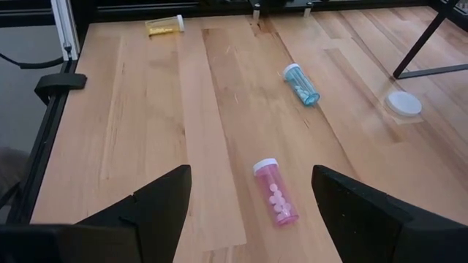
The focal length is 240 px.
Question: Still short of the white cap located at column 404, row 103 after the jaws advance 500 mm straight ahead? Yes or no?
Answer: No.

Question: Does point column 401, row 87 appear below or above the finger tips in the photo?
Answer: Point column 401, row 87 appears above the finger tips in the photo.

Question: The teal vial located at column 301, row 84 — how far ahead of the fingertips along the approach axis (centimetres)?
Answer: Still 23.9 cm.

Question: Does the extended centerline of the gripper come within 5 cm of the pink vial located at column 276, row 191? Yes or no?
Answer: No.

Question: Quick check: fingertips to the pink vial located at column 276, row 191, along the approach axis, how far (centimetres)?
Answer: Around 10.9 cm forward.

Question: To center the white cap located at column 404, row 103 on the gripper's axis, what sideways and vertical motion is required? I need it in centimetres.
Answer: Aligning the claw with the white cap located at column 404, row 103 in the end effector's frame takes 23.0 cm right and 2.2 cm down.

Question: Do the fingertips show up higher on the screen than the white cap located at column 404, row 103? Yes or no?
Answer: No.

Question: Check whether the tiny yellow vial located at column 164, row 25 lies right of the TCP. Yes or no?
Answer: No.

